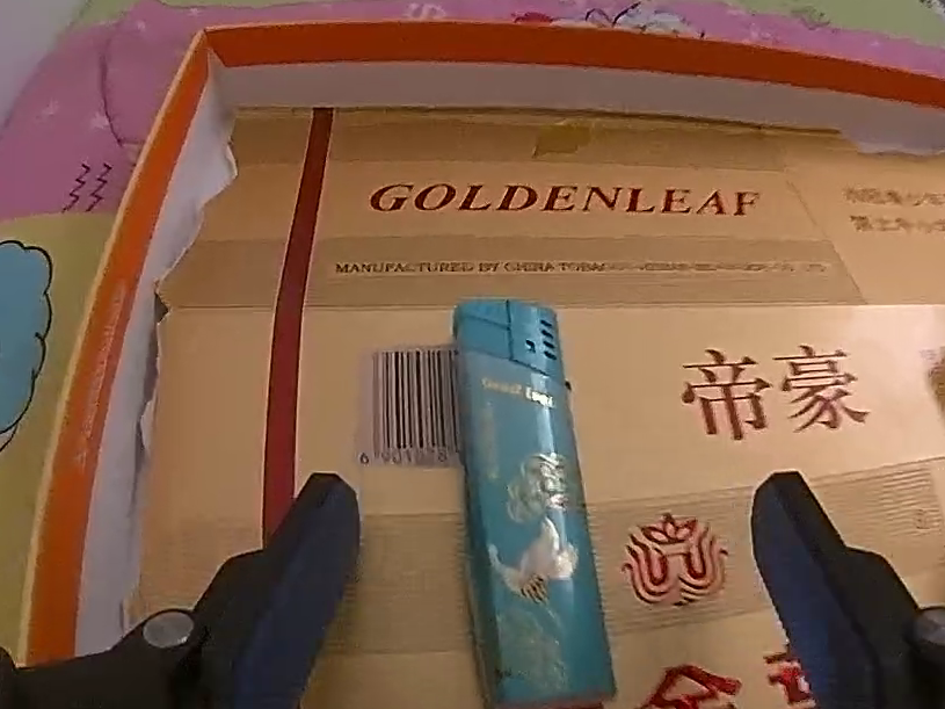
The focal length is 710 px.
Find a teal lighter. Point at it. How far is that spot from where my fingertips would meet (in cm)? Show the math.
Where the fingertips would meet: at (557, 483), depth ≈ 13.1 cm
Teal lighter: at (539, 621), depth ≈ 11.3 cm
Ahead = object depth - fingertip depth = 11.3 - 13.1 = -1.8 cm
Right of the fingertips ≈ -0.3 cm
Down from the fingertips ≈ 2.1 cm
Distance = √(ahead² + right² + down²) = √((-1.8)² + (-0.3)² + 2.1²) = 2.8 cm
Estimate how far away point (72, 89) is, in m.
0.210
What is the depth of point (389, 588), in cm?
12.2
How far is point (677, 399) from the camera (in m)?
0.158
